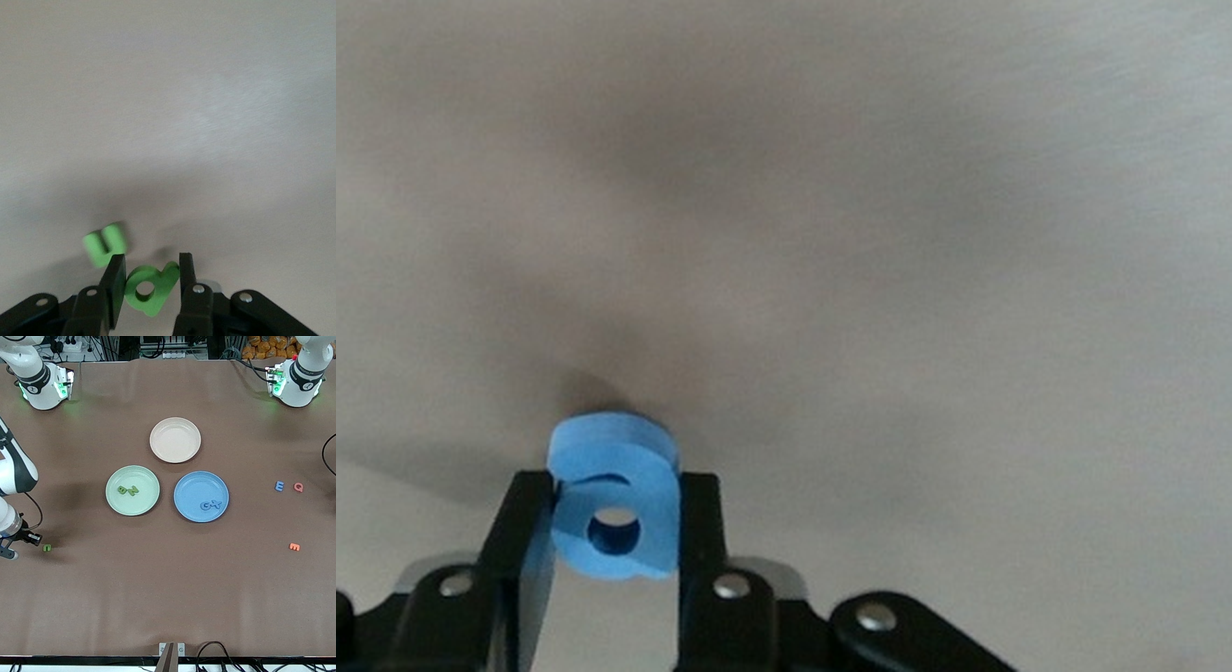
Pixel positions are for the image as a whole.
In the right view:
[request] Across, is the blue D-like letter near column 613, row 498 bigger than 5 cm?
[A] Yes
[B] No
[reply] B
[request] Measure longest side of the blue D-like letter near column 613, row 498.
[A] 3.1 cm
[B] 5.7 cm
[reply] A
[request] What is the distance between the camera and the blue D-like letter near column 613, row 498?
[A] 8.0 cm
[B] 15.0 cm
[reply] B
